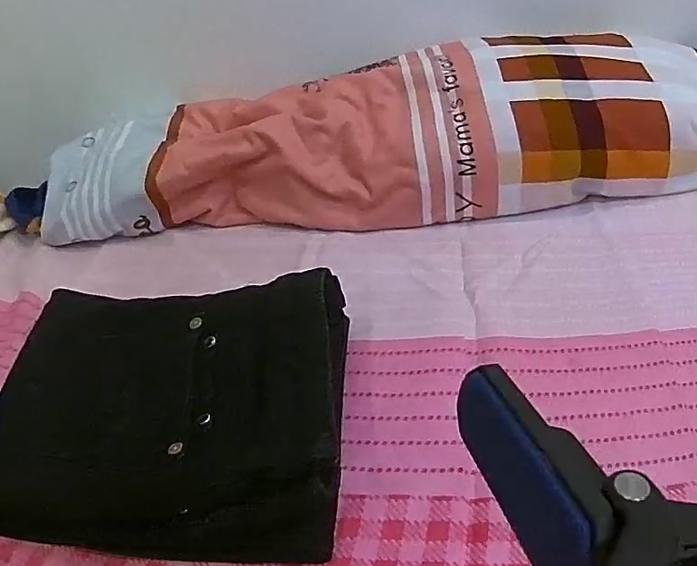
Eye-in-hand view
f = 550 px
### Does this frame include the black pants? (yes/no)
Yes.

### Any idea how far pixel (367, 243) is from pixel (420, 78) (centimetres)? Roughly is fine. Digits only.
17

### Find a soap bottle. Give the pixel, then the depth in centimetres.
Not found.

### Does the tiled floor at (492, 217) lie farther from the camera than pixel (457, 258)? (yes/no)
No tiled floor in this image.

